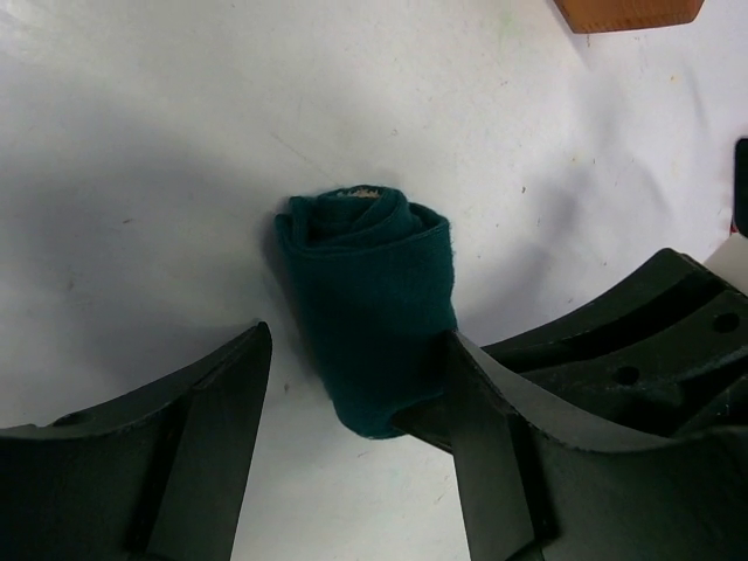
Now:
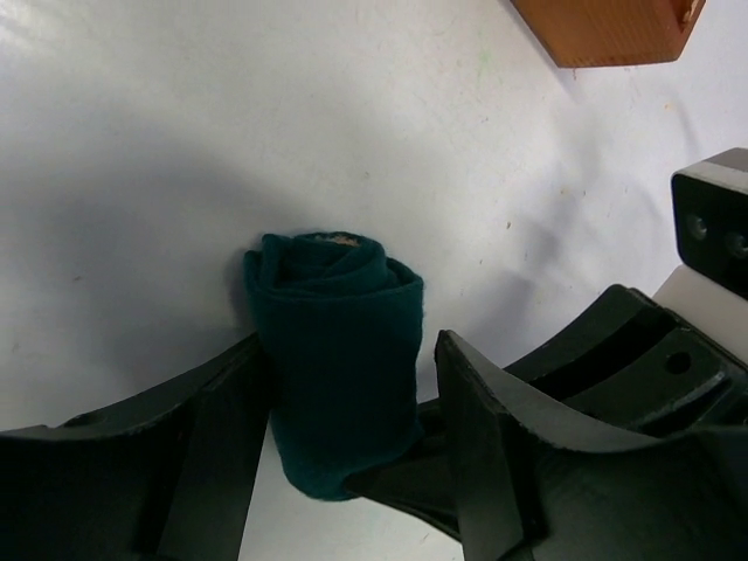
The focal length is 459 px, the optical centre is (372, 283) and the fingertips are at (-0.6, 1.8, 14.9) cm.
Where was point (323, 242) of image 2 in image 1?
[345, 198]
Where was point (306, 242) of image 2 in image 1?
[330, 200]
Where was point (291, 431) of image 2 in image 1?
[339, 376]
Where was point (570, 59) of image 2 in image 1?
[586, 23]
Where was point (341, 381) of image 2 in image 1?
[380, 325]
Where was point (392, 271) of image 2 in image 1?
[417, 216]
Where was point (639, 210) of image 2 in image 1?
[645, 181]
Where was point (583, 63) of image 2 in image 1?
[599, 28]
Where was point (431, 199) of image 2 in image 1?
[453, 159]
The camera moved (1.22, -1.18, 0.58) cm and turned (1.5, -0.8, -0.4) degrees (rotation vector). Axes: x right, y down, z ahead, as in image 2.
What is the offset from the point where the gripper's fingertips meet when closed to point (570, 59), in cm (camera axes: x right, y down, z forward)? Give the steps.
Same point in image 1: (586, 23)
Lens distortion: small
With the camera's turn undone = (586, 23) rotated by (-1.5, 0.8, 0.4) degrees = (592, 38)
Disparity in x = 592 - 570 = 22 px
Pixels from centre = 592 - 372 = 220 px
Depth = (focal length × move right - pixels from centre × move ahead) / disparity = (459 × 1.22 - 220 × 0.58) / 22 = (559.98 - 127.6) / 22 = 432.38 / 22 = 19.7 cm
Right of the camera ≈ 8.6 cm
Down from the camera ≈ -9.7 cm
From the fingertips = (right, down, depth) - fingertips = (8.6, -9.7, 19.7) - (-0.6, 1.8, 14.9) = (9.2, -11.5, 4.8) cm
If I closed now, would that point be between the fingertips? no
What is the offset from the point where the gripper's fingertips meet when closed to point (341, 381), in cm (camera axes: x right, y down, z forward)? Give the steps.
Same point in image 1: (380, 325)
Lens distortion: small
With the camera's turn undone = (380, 325) rotated by (-1.5, 0.8, 0.4) degrees = (386, 337)
Disparity in x = 386 - 341 = 45 px
Pixels from centre = 386 - 372 = 14 px
Depth = (focal length × move right - pixels from centre × move ahead) / disparity = (459 × 1.22 - 14 × 0.58) / 45 = (559.98 - 8.12) / 45 = 551.86 / 45 = 12.3 cm
Right of the camera = (x - centre x) × depth / focal length = (341 - 372) × 12.3 / 459 = -0.8 cm
Down from the camera = (y - centre y) × depth / focal length = (381 - 283) × 12.3 / 459 = 2.6 cm
From the fingertips = (right, down, depth) - fingertips = (-0.8, 2.6, 12.3) - (-0.6, 1.8, 14.9) = (-0.2, 0.8, -2.6) cm
If I closed now, would that point be between the fingertips? maybe
